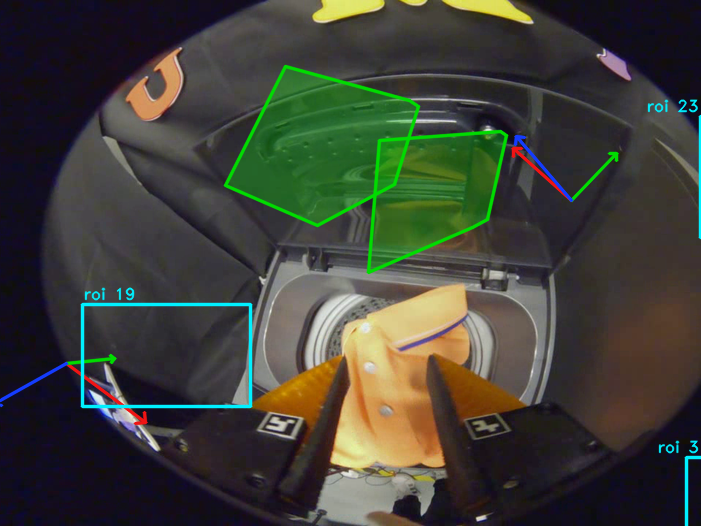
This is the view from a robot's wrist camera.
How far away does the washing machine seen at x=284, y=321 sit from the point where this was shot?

12.6 inches.

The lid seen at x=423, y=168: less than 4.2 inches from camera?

No.

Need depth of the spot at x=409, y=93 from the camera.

3.8 inches.

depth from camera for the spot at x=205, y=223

30.0 inches.

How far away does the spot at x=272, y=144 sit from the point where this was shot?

6.2 inches.

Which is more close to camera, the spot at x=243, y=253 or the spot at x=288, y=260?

The spot at x=288, y=260.

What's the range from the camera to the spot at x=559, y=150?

3.3 inches.

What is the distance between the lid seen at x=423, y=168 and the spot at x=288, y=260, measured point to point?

9.5 inches.

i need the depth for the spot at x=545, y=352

6.3 inches.

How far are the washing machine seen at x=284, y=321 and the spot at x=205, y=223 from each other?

27.4 inches.

